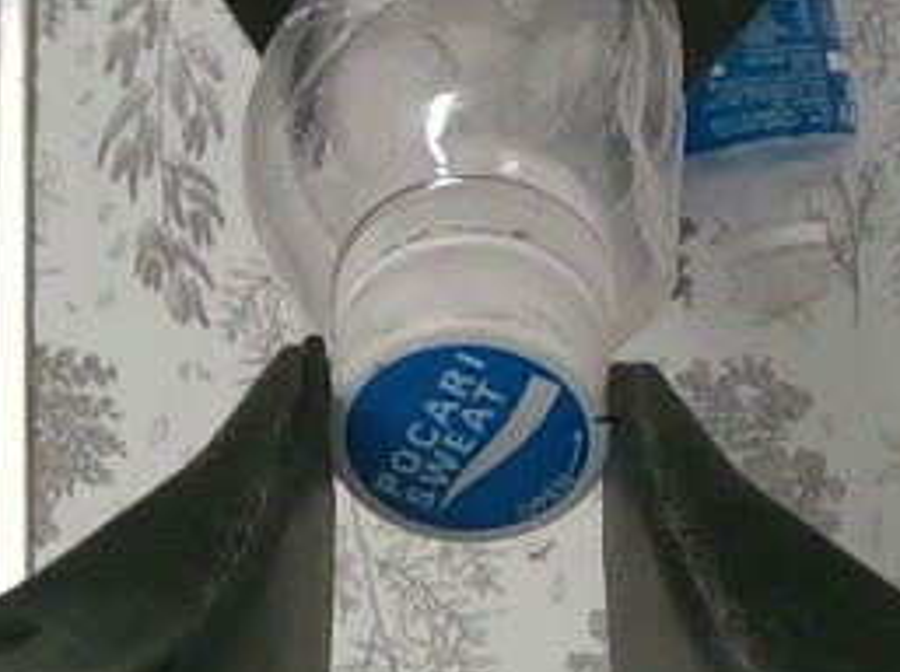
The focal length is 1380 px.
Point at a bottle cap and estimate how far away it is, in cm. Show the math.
Location: (471, 330)
Endpoints: (471, 229), (471, 537)
Size in the image = 537 − 229 = 308 px
Physical size ≈ 3.1 cm
Depth = focal length × physical size / size in the image = 1380 × 3.1 / 308 = 13.9 cm
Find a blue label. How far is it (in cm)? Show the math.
Location: (471, 442)
Endpoints: (366, 389), (573, 493)
Size in the image = √((573 − 366)² + (493 − 389)²) = 232 px
Physical size ≈ 2.3 cm
Depth = focal length × physical size / size in the image = 1380 × 2.3 / 232 = 13.7 cm
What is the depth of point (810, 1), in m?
0.376
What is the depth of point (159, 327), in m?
0.388
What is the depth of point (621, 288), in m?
0.168
